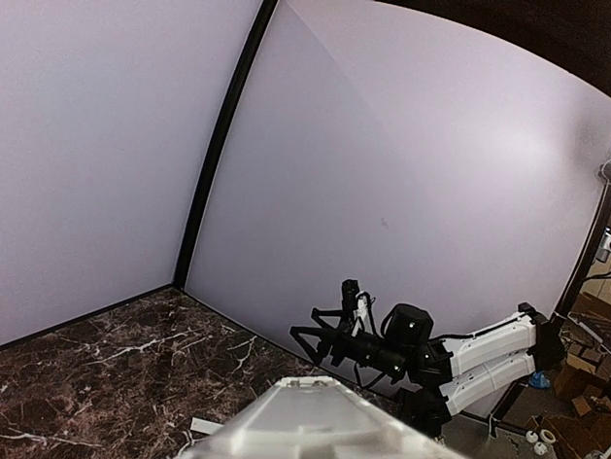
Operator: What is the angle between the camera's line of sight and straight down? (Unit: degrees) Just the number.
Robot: 78
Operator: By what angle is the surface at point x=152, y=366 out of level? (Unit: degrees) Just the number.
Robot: 0
